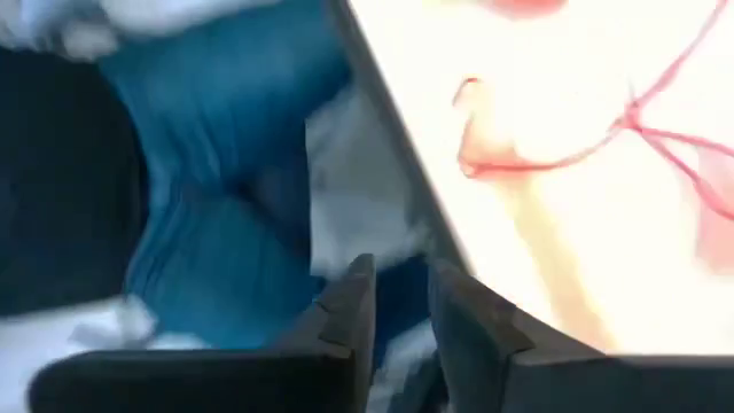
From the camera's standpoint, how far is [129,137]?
1.714 feet

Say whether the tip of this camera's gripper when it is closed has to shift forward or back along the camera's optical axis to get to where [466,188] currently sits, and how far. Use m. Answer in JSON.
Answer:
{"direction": "forward", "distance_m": 0.129}

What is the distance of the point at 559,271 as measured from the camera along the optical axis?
0.22 meters

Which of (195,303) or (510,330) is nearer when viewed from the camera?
(510,330)

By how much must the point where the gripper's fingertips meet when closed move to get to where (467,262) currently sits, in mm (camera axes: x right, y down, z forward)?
(54, 17, 134)

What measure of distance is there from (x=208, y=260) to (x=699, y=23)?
0.58 metres

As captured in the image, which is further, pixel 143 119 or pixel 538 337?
pixel 143 119

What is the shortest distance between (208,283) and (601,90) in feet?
1.76

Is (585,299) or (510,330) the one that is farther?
(585,299)

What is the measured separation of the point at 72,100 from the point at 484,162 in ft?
1.79

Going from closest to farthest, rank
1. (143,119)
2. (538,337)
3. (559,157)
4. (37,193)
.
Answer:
(538,337), (559,157), (37,193), (143,119)

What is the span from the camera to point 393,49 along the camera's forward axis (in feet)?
0.82

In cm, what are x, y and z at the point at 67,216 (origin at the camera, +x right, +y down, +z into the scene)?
(-39.8, 1.0, 48.3)

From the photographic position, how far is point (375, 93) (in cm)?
26.0

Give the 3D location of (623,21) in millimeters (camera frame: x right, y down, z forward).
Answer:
(131, -97, 189)

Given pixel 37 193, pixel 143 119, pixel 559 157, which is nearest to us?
pixel 559 157

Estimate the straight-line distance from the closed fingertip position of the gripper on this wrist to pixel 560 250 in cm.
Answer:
14.8

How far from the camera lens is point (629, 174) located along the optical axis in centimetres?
19.7

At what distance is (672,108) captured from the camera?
185mm

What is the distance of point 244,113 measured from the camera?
55.0cm

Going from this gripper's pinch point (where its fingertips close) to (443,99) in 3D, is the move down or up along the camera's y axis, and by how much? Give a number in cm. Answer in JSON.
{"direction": "up", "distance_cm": 8.9}

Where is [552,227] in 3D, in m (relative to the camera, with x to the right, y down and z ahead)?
(0.108, 0.011, 0.217)

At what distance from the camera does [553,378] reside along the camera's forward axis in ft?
0.16

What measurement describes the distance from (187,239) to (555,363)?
1.938 feet

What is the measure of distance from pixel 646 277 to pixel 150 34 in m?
0.64

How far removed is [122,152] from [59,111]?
8.4 cm

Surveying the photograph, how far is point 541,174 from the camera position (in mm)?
216
